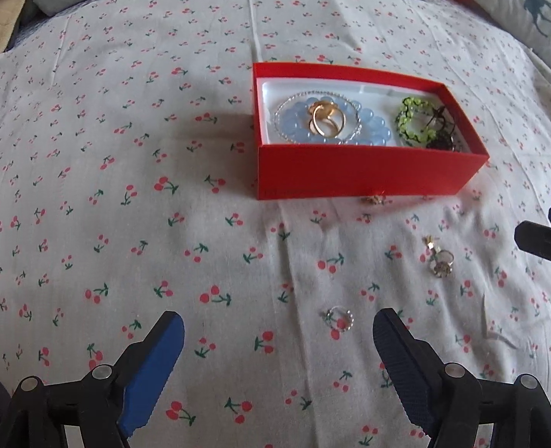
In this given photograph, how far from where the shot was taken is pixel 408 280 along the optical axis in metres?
0.181

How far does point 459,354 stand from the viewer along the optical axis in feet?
0.498

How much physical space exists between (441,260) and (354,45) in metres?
0.288

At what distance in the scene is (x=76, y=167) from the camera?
0.201 metres

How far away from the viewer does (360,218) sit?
20.0 cm

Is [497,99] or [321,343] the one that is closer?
[321,343]

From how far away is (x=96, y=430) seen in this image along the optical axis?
0.145 feet

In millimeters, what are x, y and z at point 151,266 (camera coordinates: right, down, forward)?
(-80, 27, 169)

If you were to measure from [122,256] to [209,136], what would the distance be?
119mm

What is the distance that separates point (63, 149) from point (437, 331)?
35.8 centimetres

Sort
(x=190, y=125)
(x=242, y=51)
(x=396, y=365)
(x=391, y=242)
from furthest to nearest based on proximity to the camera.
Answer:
(x=242, y=51) > (x=190, y=125) > (x=391, y=242) > (x=396, y=365)

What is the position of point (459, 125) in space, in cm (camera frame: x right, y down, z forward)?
(16.2, -8.9, 20.1)

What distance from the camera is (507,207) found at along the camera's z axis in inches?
8.33

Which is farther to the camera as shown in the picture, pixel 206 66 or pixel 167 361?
pixel 206 66

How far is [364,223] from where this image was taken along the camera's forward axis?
0.648 feet

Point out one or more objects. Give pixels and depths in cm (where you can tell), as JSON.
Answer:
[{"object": "blue bead bracelet", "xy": [372, 127]}, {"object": "small beaded ring", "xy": [339, 318]}, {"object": "red box", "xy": [361, 174], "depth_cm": 18.6}]

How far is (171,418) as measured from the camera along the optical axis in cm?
12.9

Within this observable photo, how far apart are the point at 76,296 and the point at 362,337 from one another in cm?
19.4
